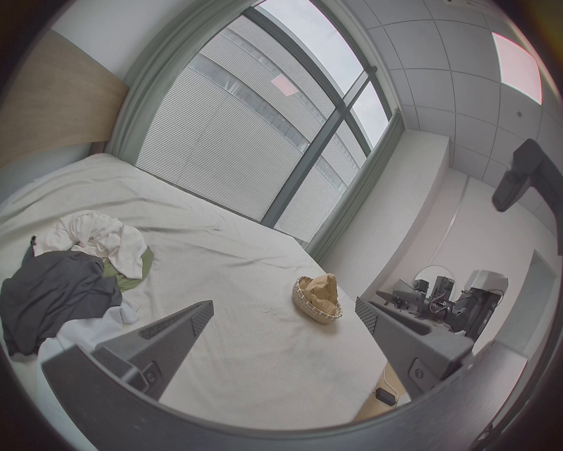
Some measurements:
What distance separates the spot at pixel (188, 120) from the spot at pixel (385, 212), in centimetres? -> roughly 241.3cm
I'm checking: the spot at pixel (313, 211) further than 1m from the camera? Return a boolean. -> true
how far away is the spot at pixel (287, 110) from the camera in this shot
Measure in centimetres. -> Close to 124.0cm.
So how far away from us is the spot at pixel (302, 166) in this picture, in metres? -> It's 1.531m away.
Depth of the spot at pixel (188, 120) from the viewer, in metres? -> I'd say 0.913m.
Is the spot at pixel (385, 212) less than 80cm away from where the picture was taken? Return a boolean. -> false
